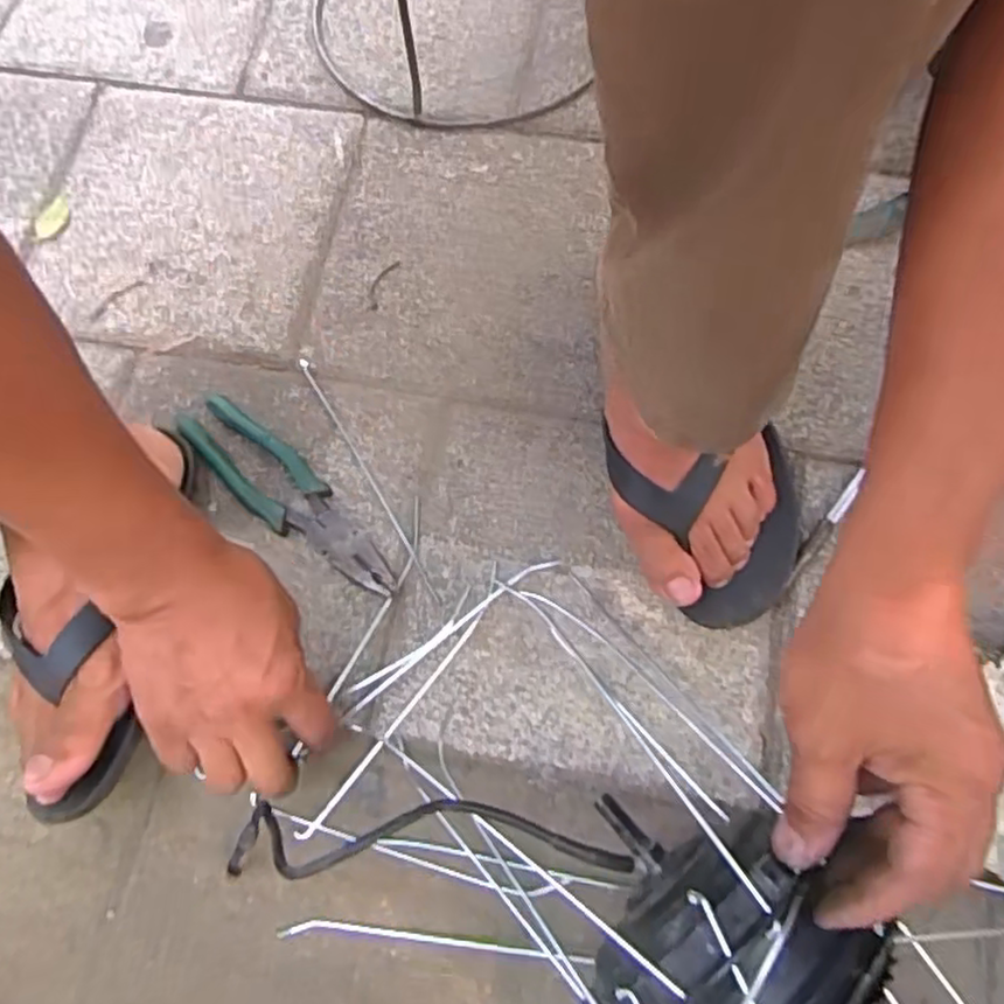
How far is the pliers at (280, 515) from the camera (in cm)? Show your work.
Edges: (205, 403), (394, 593)
Actual span across the line of sight ≈ 19.1 cm
Apparent span = √((394 - 205)² + (593 - 403)²) = 268 px
Focal length ≈ 800 px
Distance = focal length · actual span / apparent span = 800 · 19.1 / 268 = 57.0 cm
